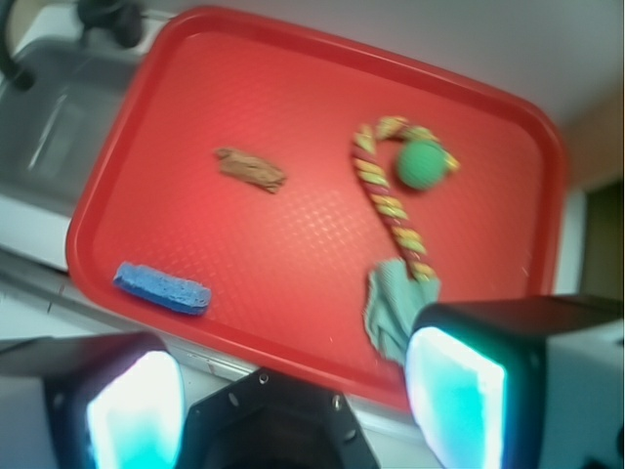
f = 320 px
Prompt: Which of point <80, 107> and point <57, 252> is at the front, depth-wise?
Options: point <57, 252> | point <80, 107>
Response: point <57, 252>

Prompt: I'd like the distance from the camera to point <215, 179>.
Options: 52.9 centimetres | 28.2 centimetres | 99.1 centimetres
Response: 28.2 centimetres

Prompt: i need the depth for point <86, 229>
Options: 45.2 centimetres | 77.1 centimetres | 15.5 centimetres | 26.5 centimetres
Response: 26.5 centimetres

Prompt: From this vantage point, how far off is point <543, 134>?
Options: 29.4 centimetres | 52.0 centimetres | 16.6 centimetres | 92.1 centimetres
Response: 29.4 centimetres

